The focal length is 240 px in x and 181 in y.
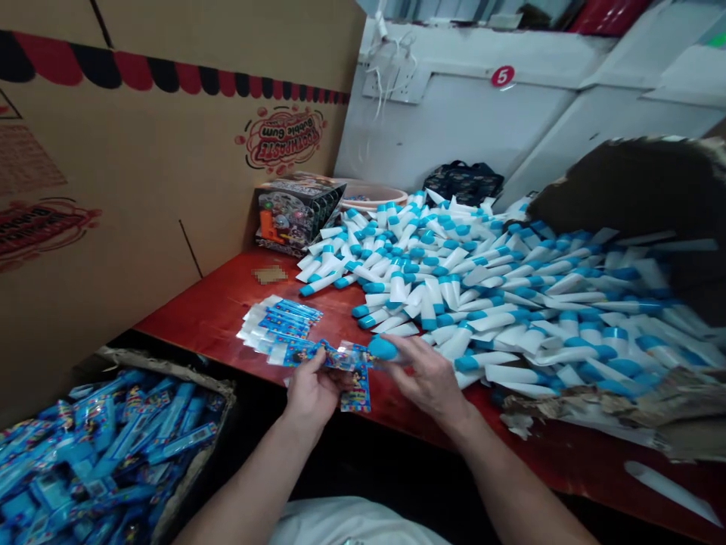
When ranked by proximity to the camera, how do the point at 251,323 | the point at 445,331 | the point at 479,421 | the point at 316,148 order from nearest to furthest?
the point at 479,421
the point at 251,323
the point at 445,331
the point at 316,148

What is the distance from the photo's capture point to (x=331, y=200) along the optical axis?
599 millimetres

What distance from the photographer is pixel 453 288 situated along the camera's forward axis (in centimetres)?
55.2

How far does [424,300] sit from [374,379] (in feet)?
0.71

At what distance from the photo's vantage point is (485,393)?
1.380 ft

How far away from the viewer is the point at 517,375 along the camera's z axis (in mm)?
403

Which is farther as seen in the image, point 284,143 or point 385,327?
point 284,143

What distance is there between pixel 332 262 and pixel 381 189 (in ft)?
1.76

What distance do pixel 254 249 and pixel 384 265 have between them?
0.35 meters

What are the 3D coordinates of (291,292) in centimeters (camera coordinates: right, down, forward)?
(-15.7, 5.9, 50.8)

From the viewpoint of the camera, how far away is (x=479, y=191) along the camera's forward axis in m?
0.80

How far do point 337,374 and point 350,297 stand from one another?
0.727 feet

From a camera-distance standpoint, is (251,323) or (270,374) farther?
(251,323)

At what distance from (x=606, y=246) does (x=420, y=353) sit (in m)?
0.65

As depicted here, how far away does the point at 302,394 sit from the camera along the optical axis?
11.26 inches

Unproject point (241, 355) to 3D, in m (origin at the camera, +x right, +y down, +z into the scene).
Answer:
(-0.202, 0.183, 0.372)

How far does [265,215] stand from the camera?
549 mm

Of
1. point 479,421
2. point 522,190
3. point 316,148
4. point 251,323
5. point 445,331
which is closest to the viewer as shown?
point 479,421

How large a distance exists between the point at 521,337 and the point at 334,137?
0.90 meters

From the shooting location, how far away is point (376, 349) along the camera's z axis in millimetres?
302

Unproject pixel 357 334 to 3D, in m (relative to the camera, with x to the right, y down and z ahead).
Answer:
(-0.012, 0.157, 0.457)

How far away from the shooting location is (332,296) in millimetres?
529

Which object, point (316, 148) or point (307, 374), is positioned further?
point (316, 148)
